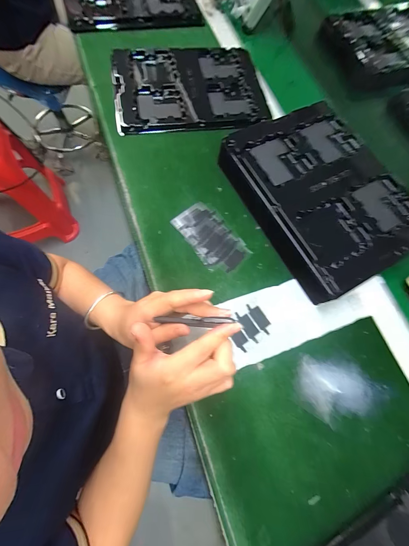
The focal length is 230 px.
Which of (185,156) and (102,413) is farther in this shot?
(185,156)

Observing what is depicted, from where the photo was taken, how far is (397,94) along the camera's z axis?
0.515m

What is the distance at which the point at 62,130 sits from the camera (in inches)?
45.94

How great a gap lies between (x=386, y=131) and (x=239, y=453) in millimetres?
679

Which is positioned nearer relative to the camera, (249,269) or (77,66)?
(249,269)

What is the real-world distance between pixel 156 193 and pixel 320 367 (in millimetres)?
365

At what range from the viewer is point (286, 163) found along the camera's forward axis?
14.43 inches

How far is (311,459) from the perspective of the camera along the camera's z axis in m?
0.278

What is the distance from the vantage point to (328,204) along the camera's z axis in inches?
13.36

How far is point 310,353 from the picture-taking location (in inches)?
12.49

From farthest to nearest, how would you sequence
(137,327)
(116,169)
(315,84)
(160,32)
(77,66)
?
(77,66) → (315,84) → (160,32) → (116,169) → (137,327)

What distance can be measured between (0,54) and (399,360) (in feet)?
4.353

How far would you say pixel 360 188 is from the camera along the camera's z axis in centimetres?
35.3

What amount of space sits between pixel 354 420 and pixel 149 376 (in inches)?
11.01

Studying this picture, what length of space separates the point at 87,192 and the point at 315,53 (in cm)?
124.3

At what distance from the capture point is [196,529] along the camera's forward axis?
2.737 feet

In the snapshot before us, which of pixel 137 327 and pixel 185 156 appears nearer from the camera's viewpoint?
pixel 137 327

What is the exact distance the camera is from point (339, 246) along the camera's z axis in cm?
32.8

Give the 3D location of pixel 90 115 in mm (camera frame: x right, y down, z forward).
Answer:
(-627, -866, 1237)

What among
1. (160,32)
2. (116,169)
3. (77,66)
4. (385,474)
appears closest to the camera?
(385,474)

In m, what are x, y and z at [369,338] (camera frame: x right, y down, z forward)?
(0.243, 0.097, 0.333)

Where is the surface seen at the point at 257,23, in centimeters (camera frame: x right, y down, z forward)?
(13.3, -62.1, 56.3)

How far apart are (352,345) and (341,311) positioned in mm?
50
